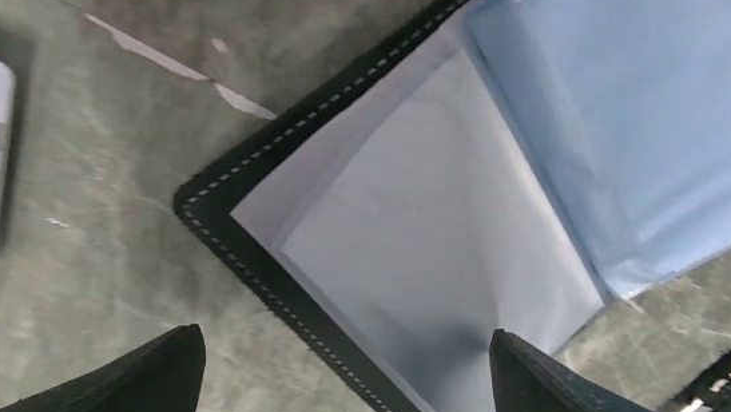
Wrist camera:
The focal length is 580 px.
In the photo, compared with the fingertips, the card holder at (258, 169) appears higher.
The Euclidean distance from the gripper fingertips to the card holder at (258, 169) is 4.9 cm.
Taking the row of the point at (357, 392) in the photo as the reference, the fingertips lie above it.
